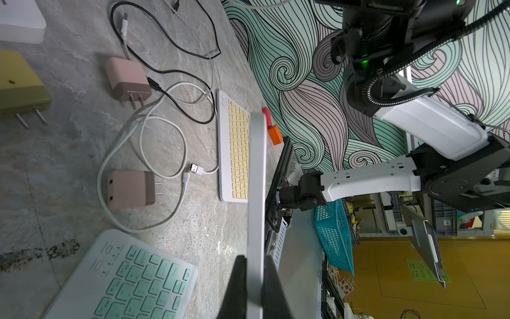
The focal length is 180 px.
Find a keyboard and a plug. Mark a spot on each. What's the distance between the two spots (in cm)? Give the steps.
Keyboard: pixel (128, 281), depth ≈ 21.0 cm
Plug: pixel (131, 188), depth ≈ 21.1 cm
Gap across the image ≈ 10.3 cm
Depth gap = 21.1 - 21.0 = 0.1 cm
Straight-line distance = √(gap across the image² + depth gap²) = √(10.3² + 0.1²) = 10.3 cm
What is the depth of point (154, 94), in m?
0.290
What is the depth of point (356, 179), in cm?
43.4
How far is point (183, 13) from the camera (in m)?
0.388
